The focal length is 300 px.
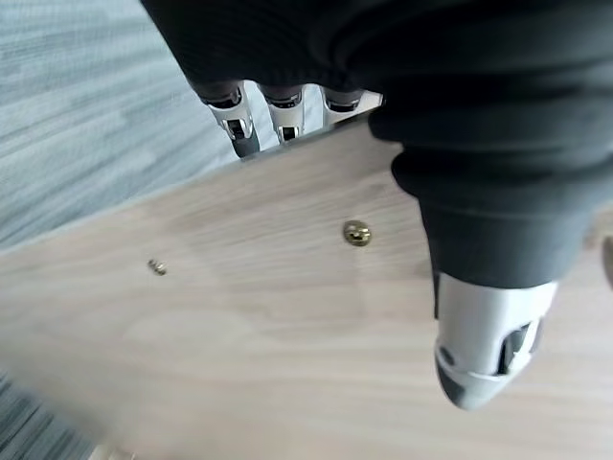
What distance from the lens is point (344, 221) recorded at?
0.11 m

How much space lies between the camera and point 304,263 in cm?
13.6

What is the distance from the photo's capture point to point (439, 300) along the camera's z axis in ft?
0.26

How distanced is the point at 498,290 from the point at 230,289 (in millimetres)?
134

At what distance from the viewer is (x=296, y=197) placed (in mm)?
112

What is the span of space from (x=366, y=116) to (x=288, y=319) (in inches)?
4.42

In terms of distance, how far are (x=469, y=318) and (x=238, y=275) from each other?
11.3cm

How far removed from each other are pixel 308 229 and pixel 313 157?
0.03m

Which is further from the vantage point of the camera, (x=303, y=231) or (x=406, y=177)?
(x=303, y=231)

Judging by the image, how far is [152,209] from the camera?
14.5cm

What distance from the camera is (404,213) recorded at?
4.01 inches

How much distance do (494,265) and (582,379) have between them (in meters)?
0.10

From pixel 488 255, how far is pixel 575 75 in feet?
0.10

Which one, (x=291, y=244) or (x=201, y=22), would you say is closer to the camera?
(x=201, y=22)

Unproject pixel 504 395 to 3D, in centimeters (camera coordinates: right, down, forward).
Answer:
(9.0, 7.1, 14.3)

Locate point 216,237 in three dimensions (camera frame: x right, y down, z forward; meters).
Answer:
(-0.045, -0.004, 0.139)

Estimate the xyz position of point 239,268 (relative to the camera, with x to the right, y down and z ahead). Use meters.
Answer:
(-0.037, 0.011, 0.151)

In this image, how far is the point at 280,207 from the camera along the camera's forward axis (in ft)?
0.38

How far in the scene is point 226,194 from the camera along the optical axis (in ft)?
0.40

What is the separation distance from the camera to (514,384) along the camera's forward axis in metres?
0.14

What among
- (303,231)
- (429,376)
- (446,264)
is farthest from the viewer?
(429,376)

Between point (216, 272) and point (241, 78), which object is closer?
point (241, 78)

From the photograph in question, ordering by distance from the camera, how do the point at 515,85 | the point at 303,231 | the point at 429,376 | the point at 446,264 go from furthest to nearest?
the point at 429,376 > the point at 303,231 > the point at 446,264 > the point at 515,85
